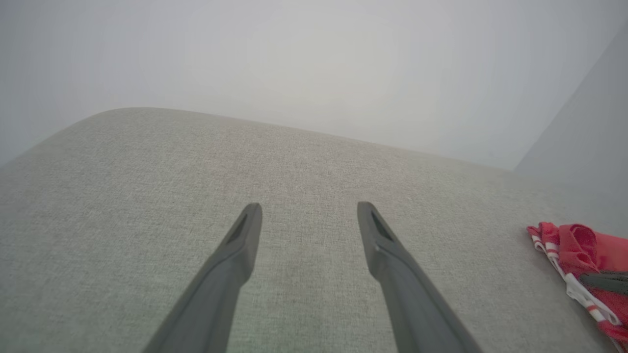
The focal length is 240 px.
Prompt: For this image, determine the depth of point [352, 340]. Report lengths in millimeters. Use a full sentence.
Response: The camera's distance to point [352, 340] comes out to 155 mm.

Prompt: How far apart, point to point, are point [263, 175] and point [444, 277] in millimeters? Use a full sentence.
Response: A straight line from point [263, 175] to point [444, 277] would be 202 mm long.

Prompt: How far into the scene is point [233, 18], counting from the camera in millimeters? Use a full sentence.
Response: From where the picture was taken, point [233, 18] is about 483 mm away.

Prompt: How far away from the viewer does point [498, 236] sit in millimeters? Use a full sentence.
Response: Point [498, 236] sits 258 mm from the camera.

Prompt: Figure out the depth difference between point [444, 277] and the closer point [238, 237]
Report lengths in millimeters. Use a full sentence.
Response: The offset in depth of point [444, 277] relative to point [238, 237] is 117 mm.

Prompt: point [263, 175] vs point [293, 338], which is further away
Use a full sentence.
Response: Comparing point [263, 175] with point [293, 338], the object at greater depth is point [263, 175].

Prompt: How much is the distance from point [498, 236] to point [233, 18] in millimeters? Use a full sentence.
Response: Measured in 3D, the distance from point [498, 236] to point [233, 18] is 570 mm.

